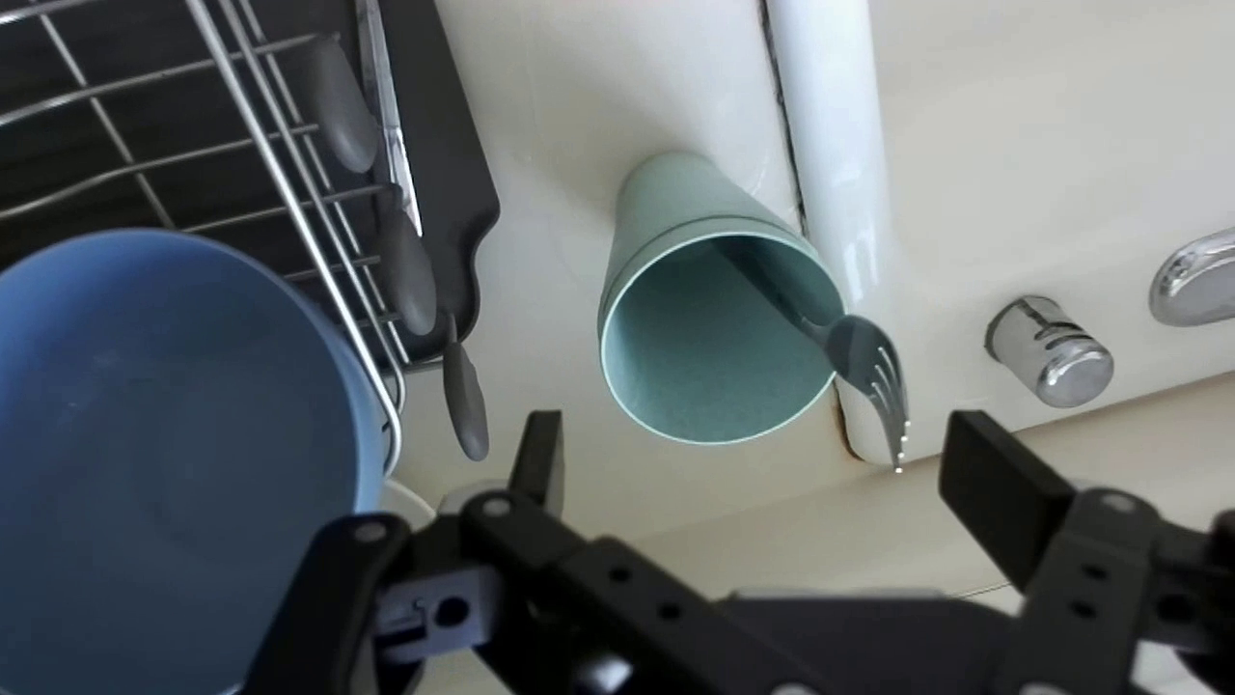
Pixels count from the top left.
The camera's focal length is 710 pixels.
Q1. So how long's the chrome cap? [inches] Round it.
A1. 3 in.

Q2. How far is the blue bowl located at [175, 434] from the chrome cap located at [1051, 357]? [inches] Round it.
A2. roughly 17 in

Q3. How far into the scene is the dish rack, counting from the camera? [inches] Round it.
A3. Depth: 9 in.

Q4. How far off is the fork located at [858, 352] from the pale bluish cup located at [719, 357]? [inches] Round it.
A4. Looks like 3 in.

